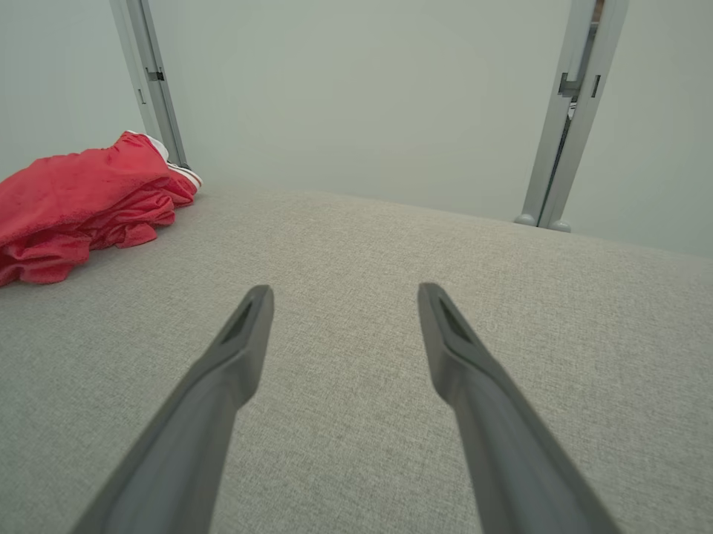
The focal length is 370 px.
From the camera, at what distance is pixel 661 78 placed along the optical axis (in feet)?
1.904

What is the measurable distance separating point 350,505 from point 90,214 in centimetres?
34.3

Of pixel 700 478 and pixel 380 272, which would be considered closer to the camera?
pixel 700 478

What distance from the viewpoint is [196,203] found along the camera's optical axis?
1.620ft

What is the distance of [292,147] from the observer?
932mm

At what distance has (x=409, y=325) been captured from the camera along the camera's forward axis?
0.282m

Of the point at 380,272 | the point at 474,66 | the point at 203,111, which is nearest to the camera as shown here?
the point at 380,272

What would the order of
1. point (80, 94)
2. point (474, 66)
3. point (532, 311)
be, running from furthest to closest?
point (80, 94) > point (474, 66) > point (532, 311)

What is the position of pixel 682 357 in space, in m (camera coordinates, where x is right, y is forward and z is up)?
(0.225, 0.259, -0.062)

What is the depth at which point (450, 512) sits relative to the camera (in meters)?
0.180

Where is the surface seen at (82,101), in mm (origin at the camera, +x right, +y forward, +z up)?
(-610, 760, 370)

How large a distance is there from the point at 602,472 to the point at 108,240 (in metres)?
0.466

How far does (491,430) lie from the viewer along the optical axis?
0.068 meters

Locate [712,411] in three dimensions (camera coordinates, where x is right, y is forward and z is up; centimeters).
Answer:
(21.4, 22.3, -8.7)

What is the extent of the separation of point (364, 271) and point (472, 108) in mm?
538

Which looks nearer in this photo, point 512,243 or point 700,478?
point 700,478

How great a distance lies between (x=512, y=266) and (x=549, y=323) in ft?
0.263

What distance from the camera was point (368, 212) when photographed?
47.1 centimetres

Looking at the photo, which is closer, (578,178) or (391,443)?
(391,443)

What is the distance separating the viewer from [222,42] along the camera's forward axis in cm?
85.8

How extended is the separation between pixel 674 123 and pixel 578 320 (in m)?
0.541

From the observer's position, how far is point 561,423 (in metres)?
0.216

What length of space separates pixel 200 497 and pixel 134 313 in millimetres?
293
